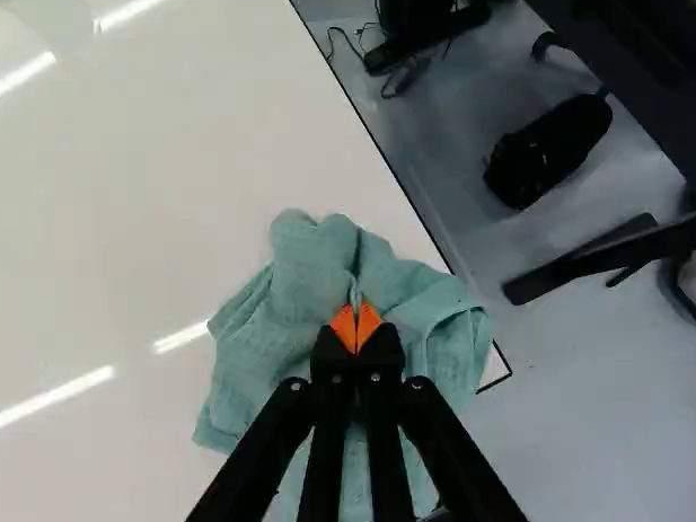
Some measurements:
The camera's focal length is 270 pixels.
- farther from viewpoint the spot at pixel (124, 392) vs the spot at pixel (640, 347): the spot at pixel (640, 347)
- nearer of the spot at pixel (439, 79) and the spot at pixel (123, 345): the spot at pixel (123, 345)
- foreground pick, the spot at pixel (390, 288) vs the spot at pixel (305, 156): the spot at pixel (390, 288)
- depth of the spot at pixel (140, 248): 24.1cm
